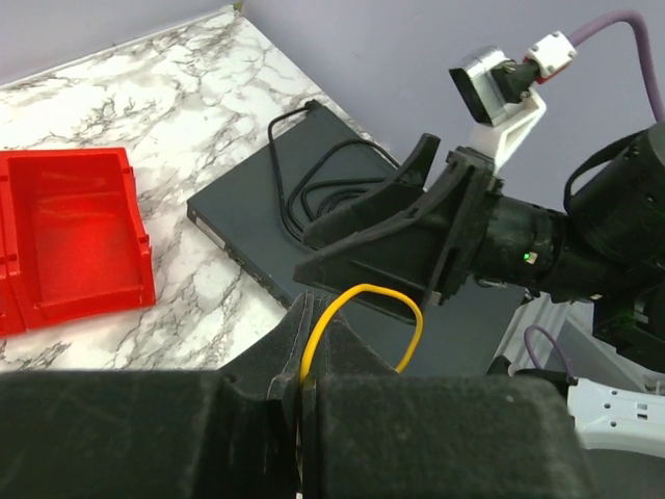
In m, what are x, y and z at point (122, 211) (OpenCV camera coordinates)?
(-0.267, -0.054, 0.505)

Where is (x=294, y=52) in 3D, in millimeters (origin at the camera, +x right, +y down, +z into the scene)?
(-76, -378, 757)

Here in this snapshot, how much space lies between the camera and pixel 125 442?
0.031 metres

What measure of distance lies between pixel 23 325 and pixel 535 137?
0.686 meters

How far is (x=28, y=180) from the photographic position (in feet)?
1.454

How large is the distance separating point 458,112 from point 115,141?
1.687 ft

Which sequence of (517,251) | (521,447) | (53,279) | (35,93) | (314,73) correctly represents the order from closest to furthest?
(521,447) → (517,251) → (53,279) → (35,93) → (314,73)

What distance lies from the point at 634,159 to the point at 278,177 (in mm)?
422

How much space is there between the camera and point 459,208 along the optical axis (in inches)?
8.74

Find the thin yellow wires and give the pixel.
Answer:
(365, 287)

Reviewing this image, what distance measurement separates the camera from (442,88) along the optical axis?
0.646 meters

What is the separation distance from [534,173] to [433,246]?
0.493 m

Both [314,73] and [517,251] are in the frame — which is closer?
[517,251]

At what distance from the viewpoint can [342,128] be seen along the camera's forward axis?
65.4 centimetres

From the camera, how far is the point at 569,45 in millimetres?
216

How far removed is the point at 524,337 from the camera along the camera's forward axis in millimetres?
650

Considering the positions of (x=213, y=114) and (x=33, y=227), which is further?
(x=213, y=114)

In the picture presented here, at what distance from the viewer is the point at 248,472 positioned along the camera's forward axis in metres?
0.045
